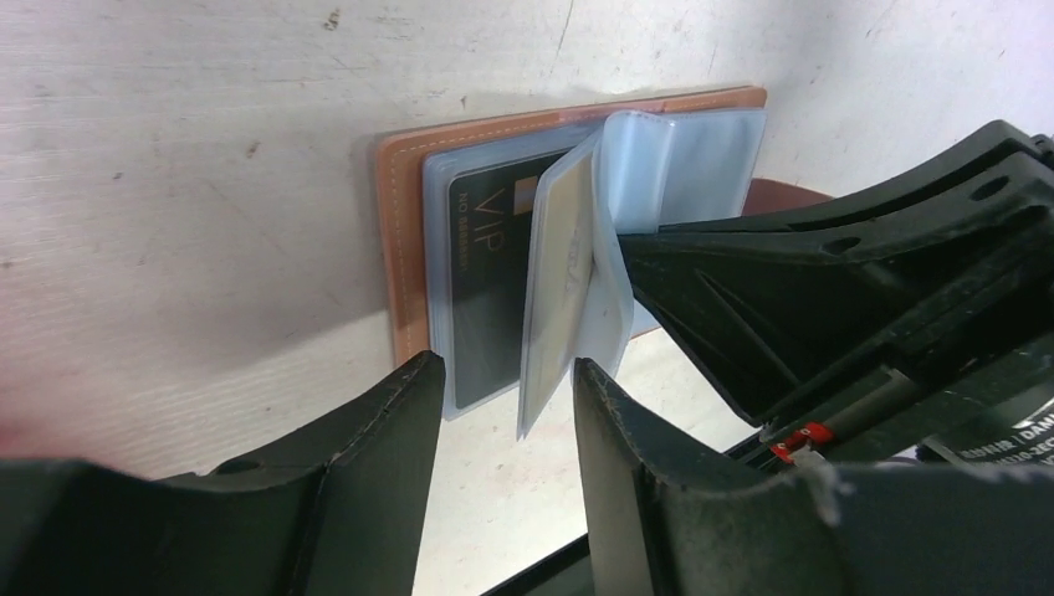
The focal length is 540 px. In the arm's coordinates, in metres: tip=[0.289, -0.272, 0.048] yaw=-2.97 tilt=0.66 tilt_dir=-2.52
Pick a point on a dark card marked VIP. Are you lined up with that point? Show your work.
Dark card marked VIP: pixel (479, 279)
Going straight down, the gripper lands at: (450, 310)
Gap right in the picture ≈ 0.011 m
Gap up in the picture ≈ 0.007 m
Picture right, in the arm's axes = (cos(yaw), sin(yaw)) = (cos(-2.97), sin(-2.97)) = (-0.985, -0.171)
Picture up, in the arm's axes = (-sin(yaw), cos(yaw)) = (0.171, -0.985)
Move = gap right × picture right + gap up × picture up = 0.011 × (-0.985, -0.171) + 0.007 × (0.171, -0.985) = (-0.010, -0.009) m
Target = tip + move = (0.289, -0.272) + (-0.010, -0.009) = (0.279, -0.281) m
Distance to move = √((-0.010)² + (-0.009)²) = 0.013 m
Lined up (within 0.02 m)? 0.013 < 0.02, so yes
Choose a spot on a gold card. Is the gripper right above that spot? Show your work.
Gold card: pixel (566, 230)
Going straight down, the gripper lands at: (450, 310)
Gap right in the picture ≈ 0.035 m
Gap up in the picture ≈ 0.023 m
Picture right, in the arm's axes = (cos(yaw), sin(yaw)) = (cos(-2.97), sin(-2.97)) = (-0.985, -0.171)
Picture up, in the arm's axes = (-sin(yaw), cos(yaw)) = (0.171, -0.985)
Move = gap right × picture right + gap up × picture up = 0.035 × (-0.985, -0.171) + 0.023 × (0.171, -0.985) = (-0.031, -0.029) m
Target = tip + move = (0.289, -0.272) + (-0.031, -0.029) = (0.258, -0.301) m
Distance to move = √((-0.031)² + (-0.029)²) = 0.042 m
Lined up (within 0.02 m)? 0.042 ≥ 0.02, so no
